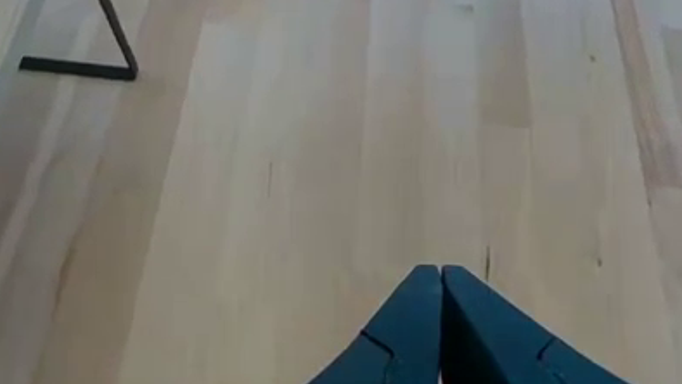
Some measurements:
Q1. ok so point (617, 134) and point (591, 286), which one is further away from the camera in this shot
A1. point (617, 134)

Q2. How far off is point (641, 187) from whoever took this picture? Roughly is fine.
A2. 44 cm

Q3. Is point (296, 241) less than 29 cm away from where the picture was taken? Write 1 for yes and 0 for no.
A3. 0

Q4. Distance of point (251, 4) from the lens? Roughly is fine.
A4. 50 cm

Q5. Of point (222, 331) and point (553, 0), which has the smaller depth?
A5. point (222, 331)

